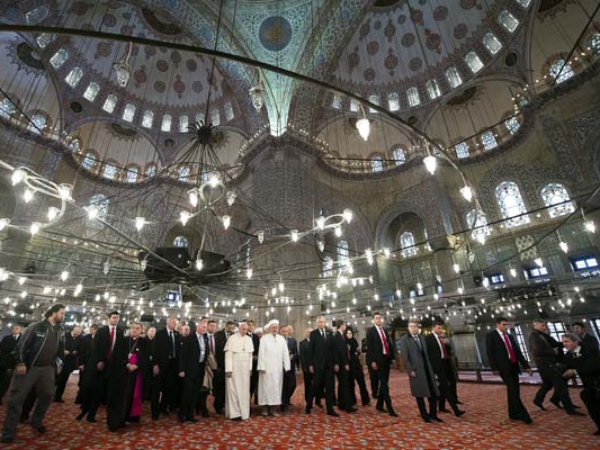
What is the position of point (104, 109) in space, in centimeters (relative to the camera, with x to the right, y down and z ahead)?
(-1126, -660, 1667)

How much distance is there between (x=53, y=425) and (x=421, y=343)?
4.96m

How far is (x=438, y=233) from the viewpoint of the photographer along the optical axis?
15.2 m

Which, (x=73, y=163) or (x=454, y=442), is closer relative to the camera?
(x=454, y=442)

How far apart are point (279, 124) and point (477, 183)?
11.1 m

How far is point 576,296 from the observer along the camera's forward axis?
12.6 m

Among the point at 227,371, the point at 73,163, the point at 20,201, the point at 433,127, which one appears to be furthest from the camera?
the point at 433,127

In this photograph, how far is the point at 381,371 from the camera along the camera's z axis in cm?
478

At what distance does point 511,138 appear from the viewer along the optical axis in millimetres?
15832

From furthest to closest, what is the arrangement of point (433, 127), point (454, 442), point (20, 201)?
1. point (433, 127)
2. point (20, 201)
3. point (454, 442)

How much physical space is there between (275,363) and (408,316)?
482 inches

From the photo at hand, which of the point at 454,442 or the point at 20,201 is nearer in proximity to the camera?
the point at 454,442

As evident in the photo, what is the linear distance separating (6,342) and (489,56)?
20374mm

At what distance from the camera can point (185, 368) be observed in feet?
13.8

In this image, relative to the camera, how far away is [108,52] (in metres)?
16.2

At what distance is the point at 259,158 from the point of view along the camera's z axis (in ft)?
47.0

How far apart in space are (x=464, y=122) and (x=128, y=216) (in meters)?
20.1

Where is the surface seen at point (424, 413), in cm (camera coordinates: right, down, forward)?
(160, 245, 408)

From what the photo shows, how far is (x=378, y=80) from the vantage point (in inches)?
710

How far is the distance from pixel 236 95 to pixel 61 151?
932 cm

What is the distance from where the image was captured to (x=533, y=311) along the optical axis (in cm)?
1424

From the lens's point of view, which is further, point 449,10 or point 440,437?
point 449,10

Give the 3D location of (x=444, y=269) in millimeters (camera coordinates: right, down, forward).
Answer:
(6604, 2065, 14642)
